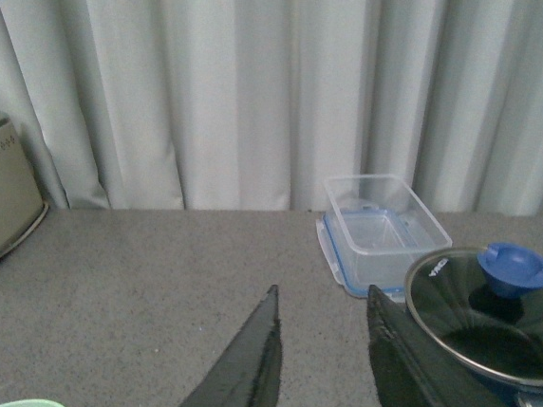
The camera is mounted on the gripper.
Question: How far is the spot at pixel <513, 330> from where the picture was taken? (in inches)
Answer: Around 13 inches

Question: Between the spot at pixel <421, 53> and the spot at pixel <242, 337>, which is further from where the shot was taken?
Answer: The spot at pixel <421, 53>

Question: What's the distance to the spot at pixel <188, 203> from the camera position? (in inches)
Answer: Around 27 inches

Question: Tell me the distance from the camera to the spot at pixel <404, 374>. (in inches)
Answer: Around 3 inches

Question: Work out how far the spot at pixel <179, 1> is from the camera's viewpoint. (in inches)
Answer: Around 21 inches

